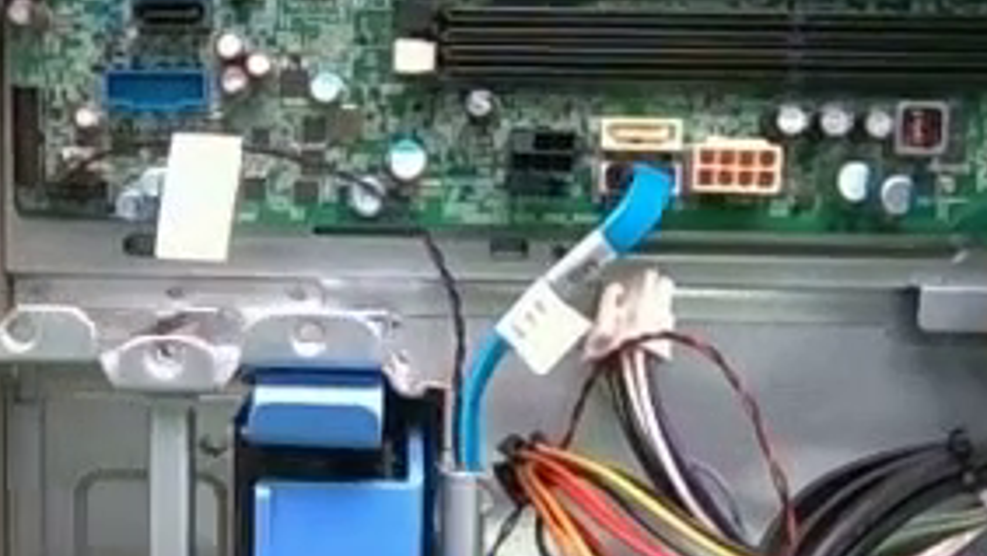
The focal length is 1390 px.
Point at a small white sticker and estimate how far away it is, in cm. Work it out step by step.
Position in the image: (204, 159)
Edge pixels: (190, 259), (210, 135)
Apparent size = sqrt((210 - 190)**2 + (259 - 135)**2) = 126 px
Real size ~ 2.4 cm
Depth = focal length * real size / apparent size = 1390 * 2.4 / 126 = 26.5 cm
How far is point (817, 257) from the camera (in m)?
0.316
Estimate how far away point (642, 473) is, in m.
0.320
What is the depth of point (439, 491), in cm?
18.8
